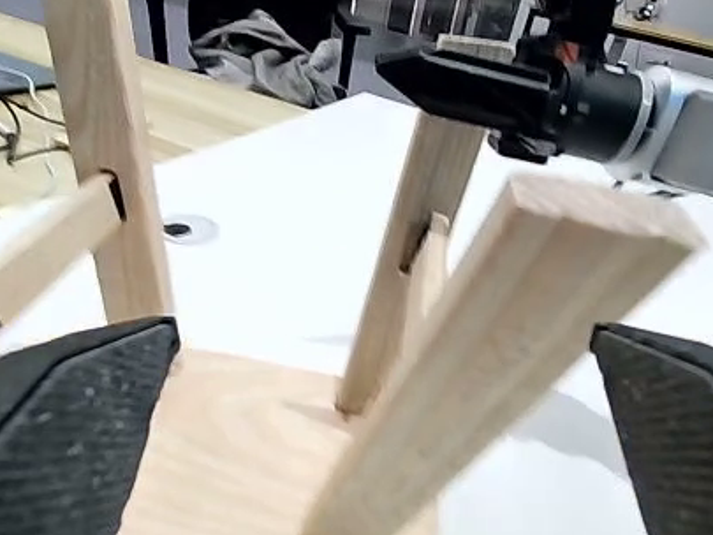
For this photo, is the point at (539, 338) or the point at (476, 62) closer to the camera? The point at (539, 338)
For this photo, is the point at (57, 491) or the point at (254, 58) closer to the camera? The point at (57, 491)
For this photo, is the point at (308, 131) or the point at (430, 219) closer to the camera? The point at (430, 219)
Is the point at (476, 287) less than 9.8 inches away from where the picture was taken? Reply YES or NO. YES
